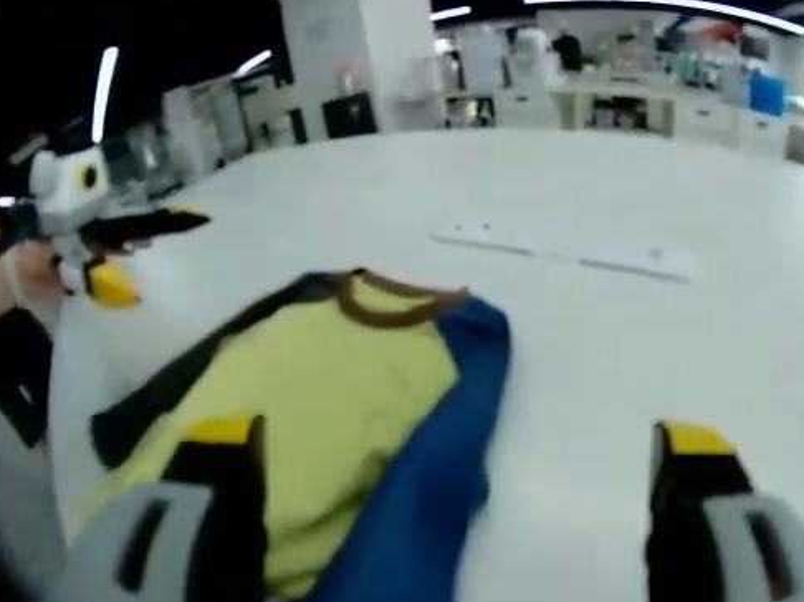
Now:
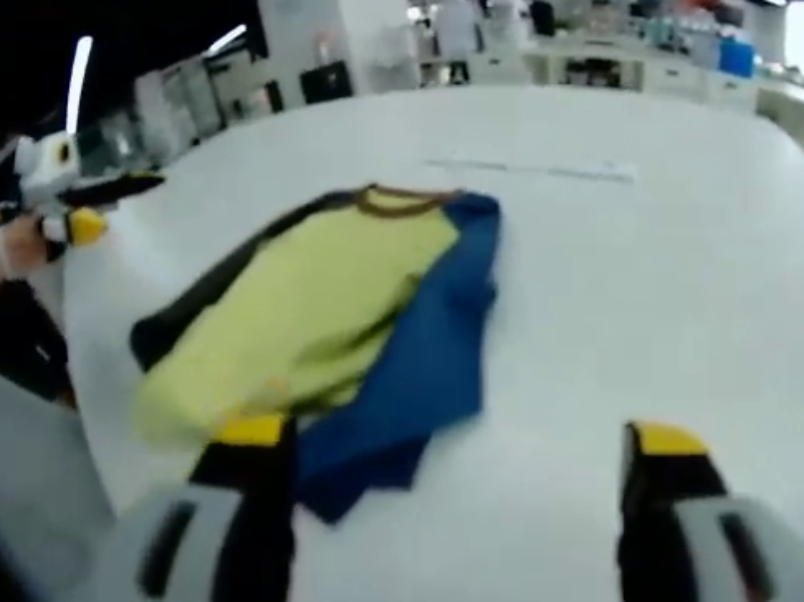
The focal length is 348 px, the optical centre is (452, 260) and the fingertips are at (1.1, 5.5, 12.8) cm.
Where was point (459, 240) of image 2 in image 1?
[456, 380]
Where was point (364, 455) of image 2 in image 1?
out of view
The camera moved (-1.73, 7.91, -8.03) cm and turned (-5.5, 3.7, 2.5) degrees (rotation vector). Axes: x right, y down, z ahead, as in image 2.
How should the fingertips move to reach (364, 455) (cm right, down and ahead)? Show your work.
Match in image 1: out of view, so can't triangulate
Depth by eye ~ 14.5 cm
Right of the camera ~ -4.2 cm
Down from the camera ~ 9.4 cm
Offset = (right, down, depth) - fingertips = (-4.2, 9.4, 14.5) - (1.1, 5.5, 12.8) = (-5.3, 3.9, 1.7) cm
Between the fingers? no
